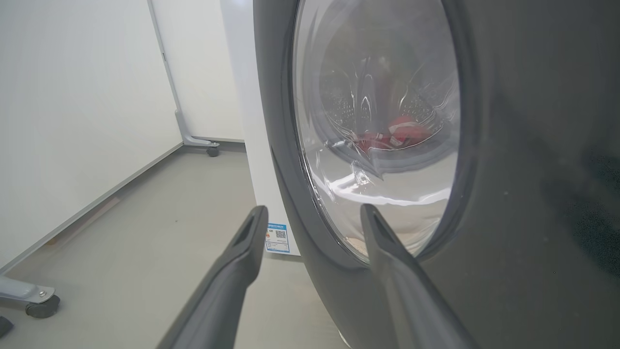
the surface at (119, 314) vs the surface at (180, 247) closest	surface at (119, 314)
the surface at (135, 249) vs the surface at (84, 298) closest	surface at (84, 298)
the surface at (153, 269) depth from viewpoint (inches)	21.2
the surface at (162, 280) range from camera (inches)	20.7
